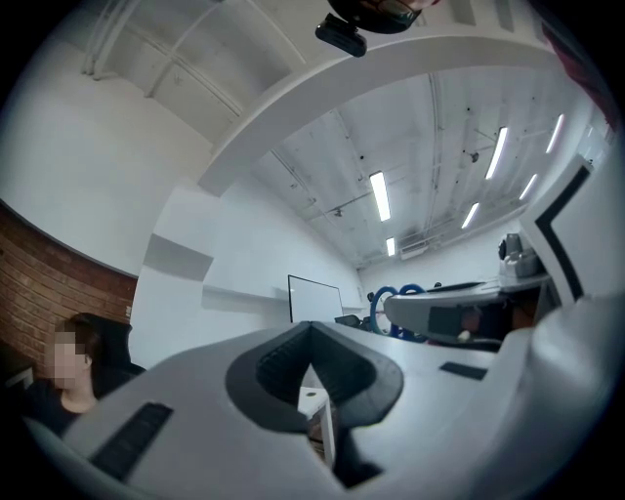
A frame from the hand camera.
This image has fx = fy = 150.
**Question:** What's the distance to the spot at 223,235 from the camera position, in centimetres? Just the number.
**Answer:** 116.7

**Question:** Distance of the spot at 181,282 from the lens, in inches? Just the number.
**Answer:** 28.7

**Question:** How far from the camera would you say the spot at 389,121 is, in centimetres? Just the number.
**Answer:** 160.8

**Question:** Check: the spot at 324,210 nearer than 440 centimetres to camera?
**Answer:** yep

